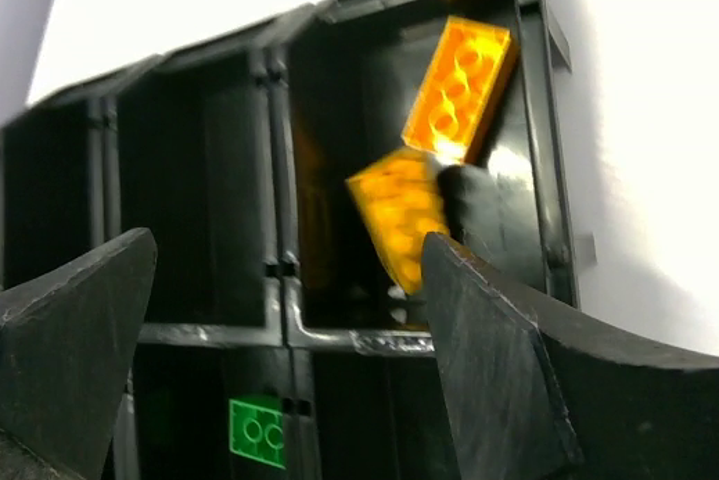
Q1. If a zoomed-in crop is centered on the green block at x=255, y=415 and I want it on the stray orange brick at x=467, y=75 instead, which way do I slide the crop, right or left?
A1. right

Q2. If this shot were displayed unmirrored, unlike a selfie preview, is the stray orange brick at x=467, y=75 on the left or right of the green block at x=255, y=415?
A2. right

